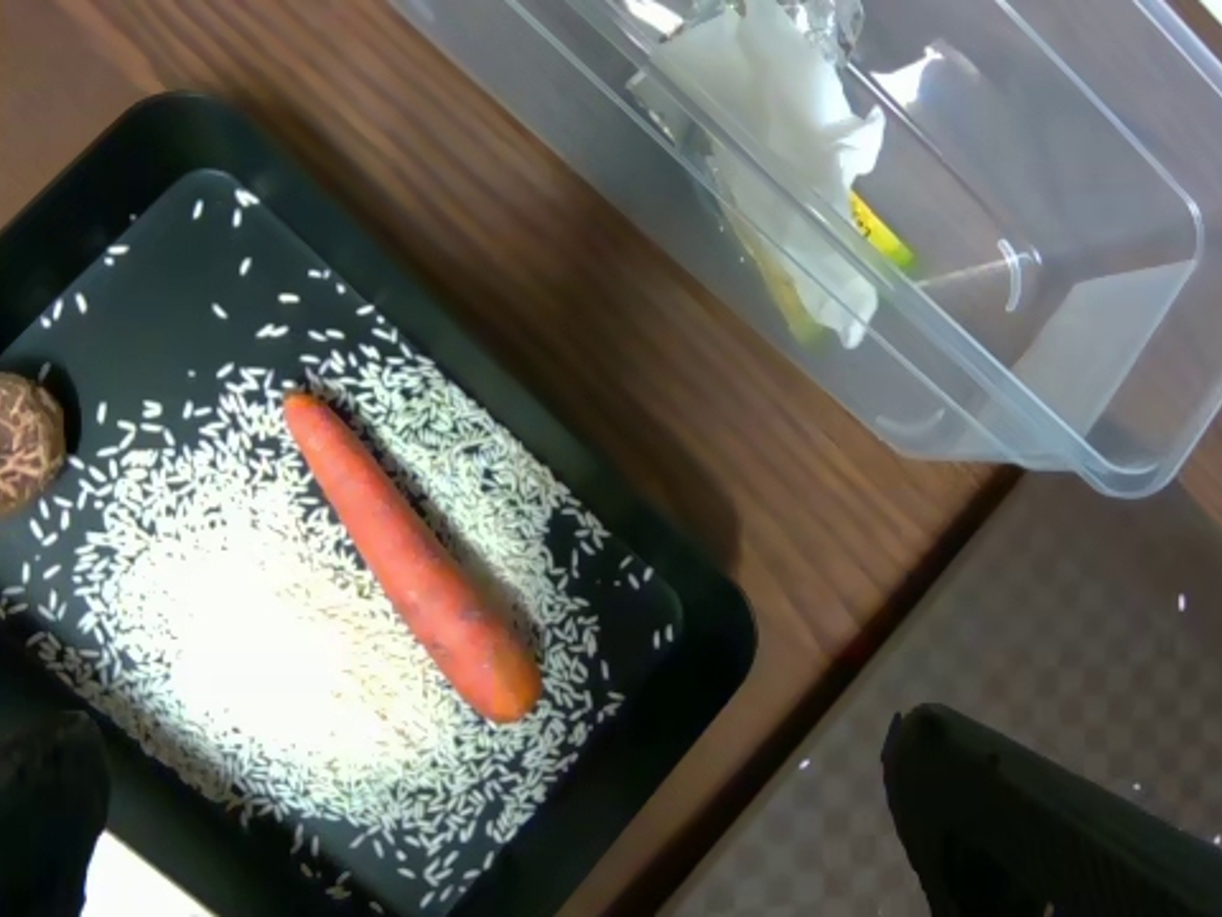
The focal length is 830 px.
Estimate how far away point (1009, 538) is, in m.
0.351
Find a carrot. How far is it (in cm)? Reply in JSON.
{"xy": [462, 632], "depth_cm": 27.7}
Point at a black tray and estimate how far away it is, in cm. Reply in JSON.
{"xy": [179, 136], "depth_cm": 27.0}
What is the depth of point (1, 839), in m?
0.075
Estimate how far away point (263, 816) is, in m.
0.291
